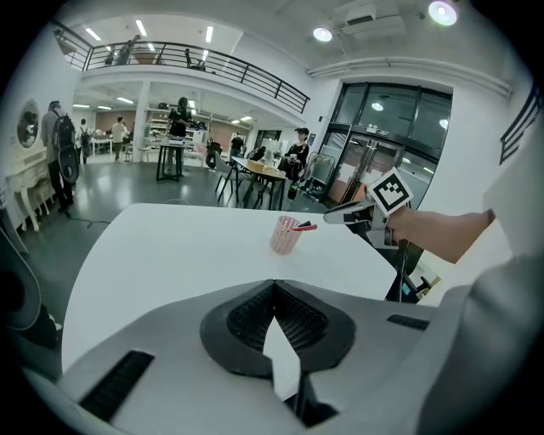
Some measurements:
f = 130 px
**How wide must the gripper open to fit around the pen holder (cm)? No need to be exact. Write numbers in words.**
eight centimetres

**What's the real length of the pen holder, longest dimension (cm)? No need to be exact. Write numbers in words.**
thirteen centimetres

